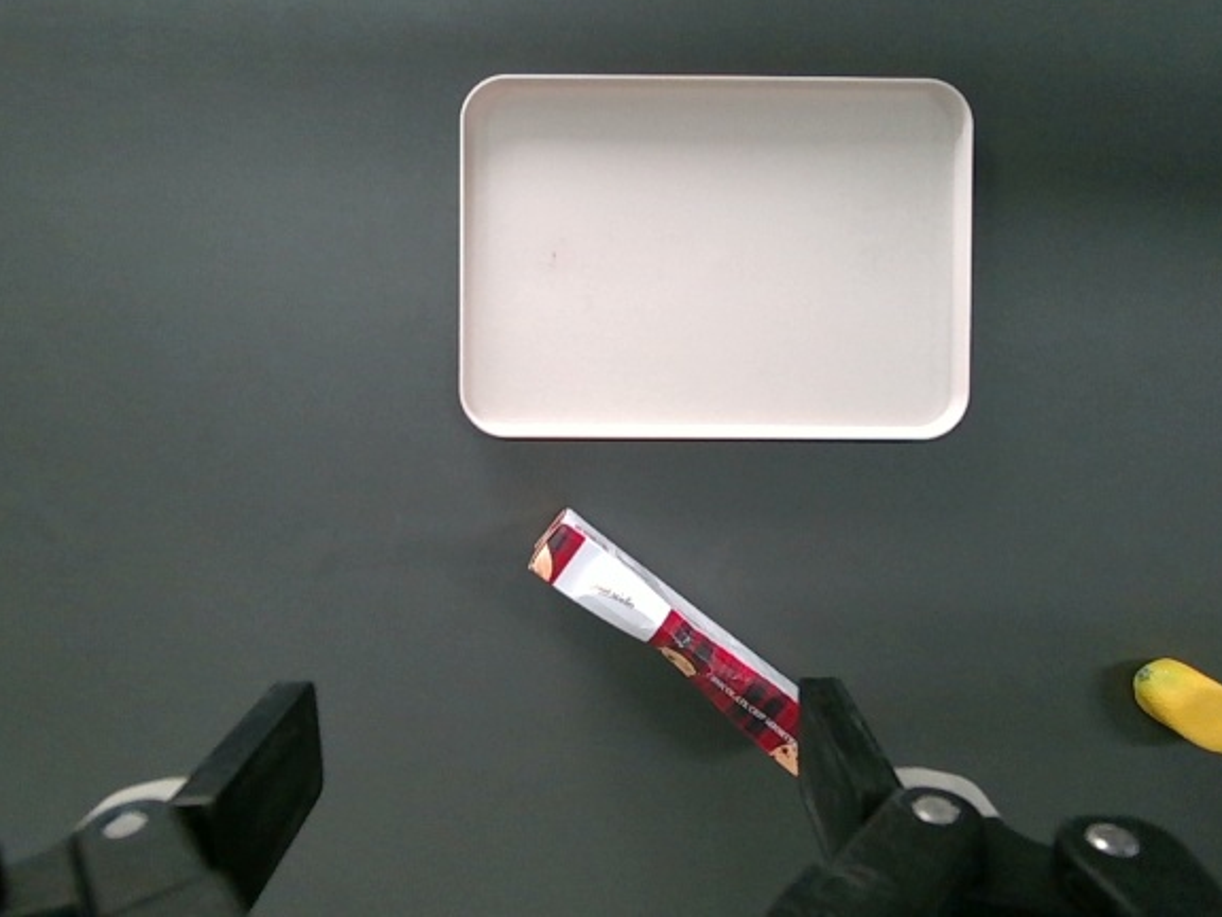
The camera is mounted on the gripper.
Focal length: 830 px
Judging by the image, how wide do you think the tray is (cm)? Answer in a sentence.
It's about 27.4 cm across.
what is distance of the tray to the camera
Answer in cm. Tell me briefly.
About 62.5 cm from the camera.
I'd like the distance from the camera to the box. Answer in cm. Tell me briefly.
Estimated at 54.4 cm.
